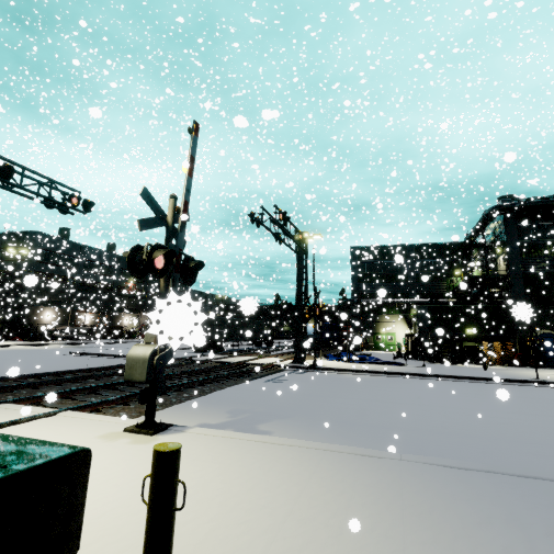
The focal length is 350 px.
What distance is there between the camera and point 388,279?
50.3 meters

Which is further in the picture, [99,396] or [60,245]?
[60,245]

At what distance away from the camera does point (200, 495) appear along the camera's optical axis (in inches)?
184

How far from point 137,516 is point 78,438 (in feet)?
11.5

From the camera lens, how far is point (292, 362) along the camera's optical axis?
24266 mm

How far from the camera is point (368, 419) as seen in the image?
1020 cm

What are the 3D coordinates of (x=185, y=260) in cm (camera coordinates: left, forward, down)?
(216, 838, -42)

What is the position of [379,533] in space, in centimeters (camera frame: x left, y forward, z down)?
(-109, 393, 271)

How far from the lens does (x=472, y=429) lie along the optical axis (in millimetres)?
9458

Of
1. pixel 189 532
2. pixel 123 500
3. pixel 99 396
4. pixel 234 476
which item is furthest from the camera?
pixel 99 396

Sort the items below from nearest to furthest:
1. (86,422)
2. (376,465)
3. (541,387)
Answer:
1. (376,465)
2. (86,422)
3. (541,387)

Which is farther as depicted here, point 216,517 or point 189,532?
point 216,517

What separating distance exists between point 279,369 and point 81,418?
49.0 feet

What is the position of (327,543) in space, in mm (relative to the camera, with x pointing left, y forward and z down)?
(-512, 3729, 2664)

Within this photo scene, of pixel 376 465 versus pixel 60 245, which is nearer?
pixel 376 465

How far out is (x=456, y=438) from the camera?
8.59 m

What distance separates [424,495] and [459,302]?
43805 millimetres

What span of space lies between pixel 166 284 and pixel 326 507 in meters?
5.34

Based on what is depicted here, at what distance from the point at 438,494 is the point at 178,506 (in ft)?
11.1

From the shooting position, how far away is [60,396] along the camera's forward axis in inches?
435

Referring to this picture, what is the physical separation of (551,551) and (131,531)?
426 cm

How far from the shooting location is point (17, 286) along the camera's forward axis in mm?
49231

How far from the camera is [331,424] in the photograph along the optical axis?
9.58m
